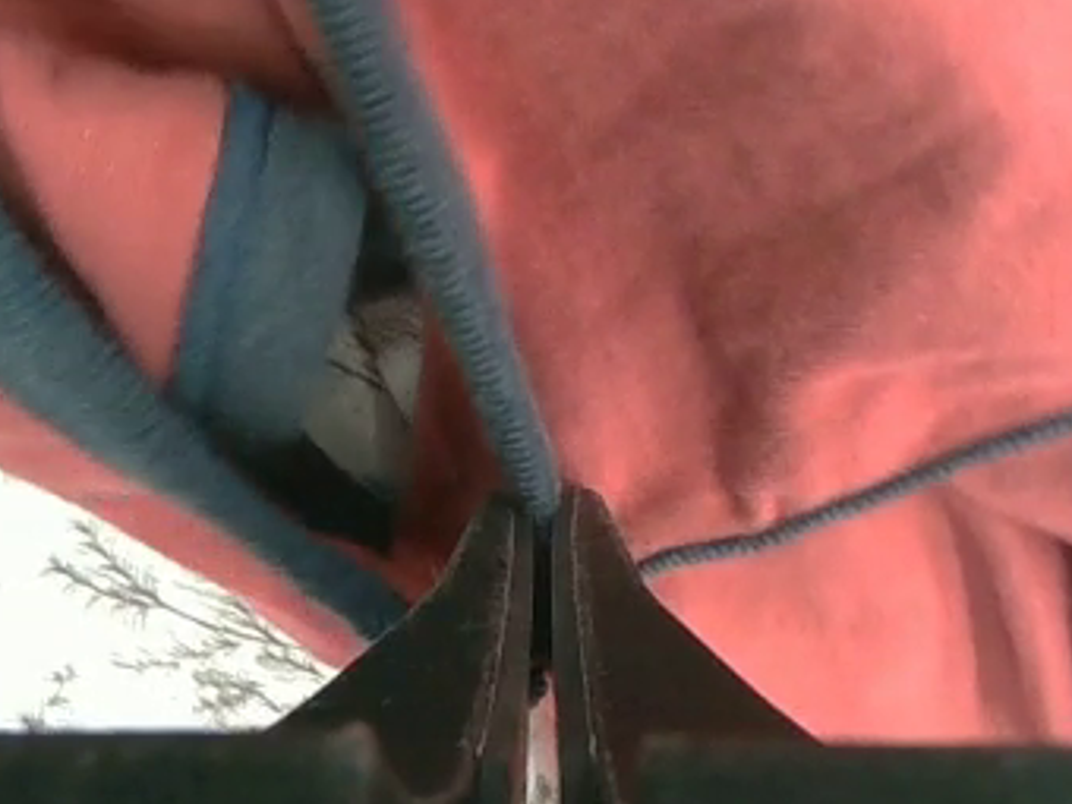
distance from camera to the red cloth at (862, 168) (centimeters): 11.5
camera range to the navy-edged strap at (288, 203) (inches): 5.0
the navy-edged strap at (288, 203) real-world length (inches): 1.4
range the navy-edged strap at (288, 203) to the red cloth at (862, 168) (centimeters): 5.7
